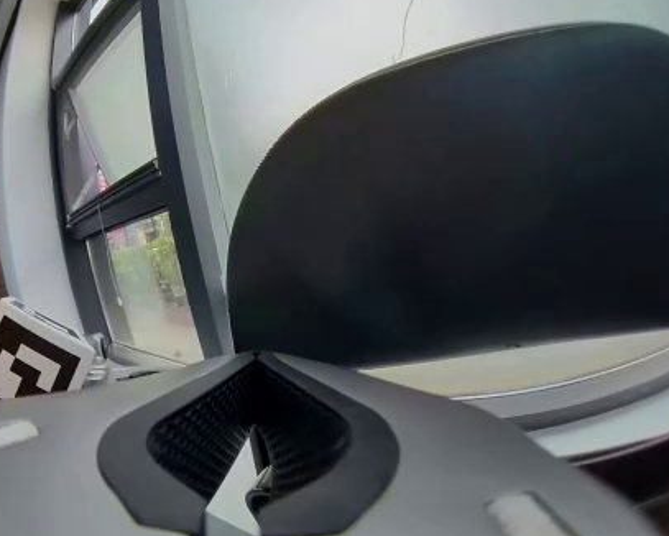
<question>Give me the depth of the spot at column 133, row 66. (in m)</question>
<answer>0.489 m.</answer>
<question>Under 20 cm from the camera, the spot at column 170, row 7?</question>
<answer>No.</answer>
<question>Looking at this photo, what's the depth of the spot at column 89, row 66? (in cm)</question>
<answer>51.1 cm.</answer>
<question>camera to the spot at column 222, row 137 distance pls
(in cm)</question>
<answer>49.5 cm.</answer>
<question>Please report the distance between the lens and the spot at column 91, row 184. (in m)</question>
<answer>0.745 m.</answer>
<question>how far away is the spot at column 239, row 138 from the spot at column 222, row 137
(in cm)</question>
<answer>5.1 cm.</answer>
